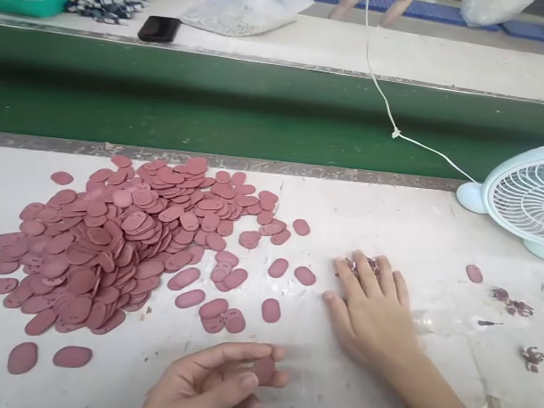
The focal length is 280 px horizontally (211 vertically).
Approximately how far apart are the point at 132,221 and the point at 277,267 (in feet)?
0.686

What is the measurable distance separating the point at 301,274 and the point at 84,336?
267 mm

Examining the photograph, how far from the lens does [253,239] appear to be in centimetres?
42.7

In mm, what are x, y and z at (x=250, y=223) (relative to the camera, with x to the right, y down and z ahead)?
(-31, 37, 436)

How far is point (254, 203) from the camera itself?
45.1cm

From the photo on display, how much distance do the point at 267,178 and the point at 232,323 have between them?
276mm

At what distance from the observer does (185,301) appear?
15.13 inches

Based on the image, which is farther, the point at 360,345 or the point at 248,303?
the point at 248,303

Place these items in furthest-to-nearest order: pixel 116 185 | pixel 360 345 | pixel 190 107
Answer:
pixel 190 107 → pixel 116 185 → pixel 360 345

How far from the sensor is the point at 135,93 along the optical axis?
584 millimetres

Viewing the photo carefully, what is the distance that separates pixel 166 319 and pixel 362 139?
51.6cm

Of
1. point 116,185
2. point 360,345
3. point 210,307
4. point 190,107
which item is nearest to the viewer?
point 360,345

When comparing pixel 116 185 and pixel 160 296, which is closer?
pixel 160 296

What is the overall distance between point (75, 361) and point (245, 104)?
58.8 cm

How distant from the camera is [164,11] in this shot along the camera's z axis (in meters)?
0.749

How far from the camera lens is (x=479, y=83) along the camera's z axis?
2.319 ft

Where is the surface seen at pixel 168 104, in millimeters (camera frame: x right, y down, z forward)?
(-209, -273, 575)

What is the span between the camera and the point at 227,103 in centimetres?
58.9

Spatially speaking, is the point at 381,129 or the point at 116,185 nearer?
the point at 116,185

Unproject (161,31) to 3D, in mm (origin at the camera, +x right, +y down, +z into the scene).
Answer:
(-392, -819, 970)

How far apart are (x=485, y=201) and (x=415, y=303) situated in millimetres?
254

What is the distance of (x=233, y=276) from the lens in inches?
15.75

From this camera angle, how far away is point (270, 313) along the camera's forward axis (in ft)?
1.243
